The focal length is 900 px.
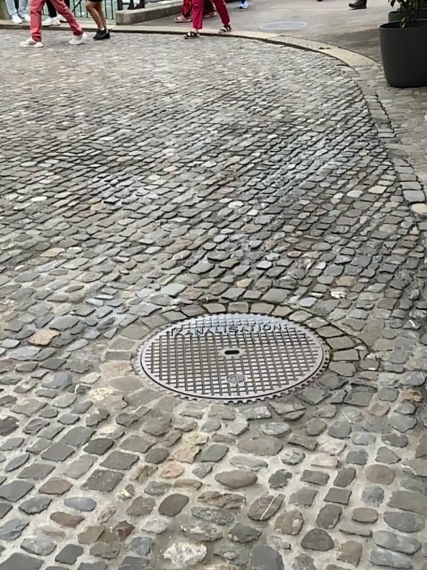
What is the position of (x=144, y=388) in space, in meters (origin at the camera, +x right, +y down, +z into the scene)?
(-0.24, 0.36, 3.16)

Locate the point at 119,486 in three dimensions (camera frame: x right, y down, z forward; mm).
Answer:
(-266, 571, 2623)

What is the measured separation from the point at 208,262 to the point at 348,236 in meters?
0.74

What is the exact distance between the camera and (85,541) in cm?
240

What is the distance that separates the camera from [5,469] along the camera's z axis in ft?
8.92

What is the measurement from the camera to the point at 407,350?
335 cm

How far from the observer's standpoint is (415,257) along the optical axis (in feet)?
13.6

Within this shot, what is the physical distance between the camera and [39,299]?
3.87 meters

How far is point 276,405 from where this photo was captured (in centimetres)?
304

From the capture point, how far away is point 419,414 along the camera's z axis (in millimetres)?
2948

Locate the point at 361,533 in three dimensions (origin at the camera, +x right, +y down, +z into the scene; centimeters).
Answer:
(39, 65, 240)

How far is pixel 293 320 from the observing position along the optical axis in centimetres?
362

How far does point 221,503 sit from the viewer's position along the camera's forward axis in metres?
2.54
